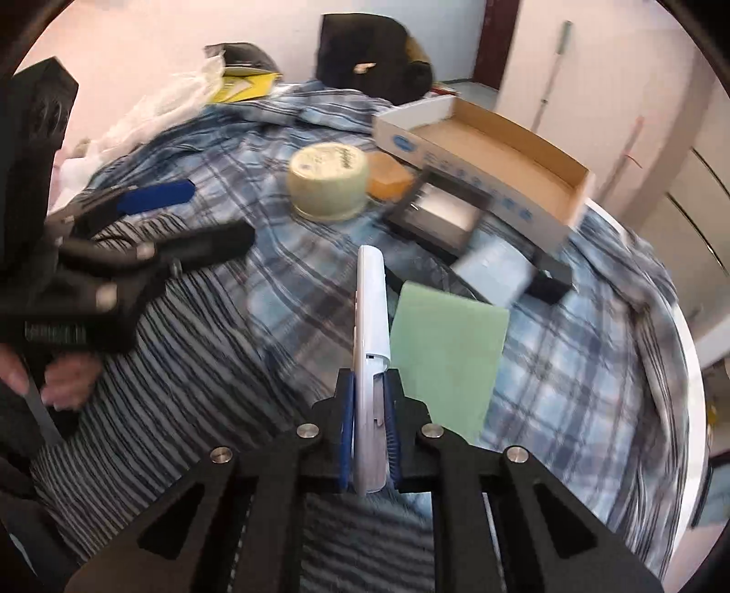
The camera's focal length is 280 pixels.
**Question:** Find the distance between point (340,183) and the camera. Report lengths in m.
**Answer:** 0.198

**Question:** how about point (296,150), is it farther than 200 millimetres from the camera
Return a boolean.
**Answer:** true

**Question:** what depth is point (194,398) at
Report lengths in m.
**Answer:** 0.120

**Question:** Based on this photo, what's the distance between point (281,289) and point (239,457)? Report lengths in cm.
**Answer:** 14.2

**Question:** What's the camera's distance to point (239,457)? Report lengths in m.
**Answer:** 0.067

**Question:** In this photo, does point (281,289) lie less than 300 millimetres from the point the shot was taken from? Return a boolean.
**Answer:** true

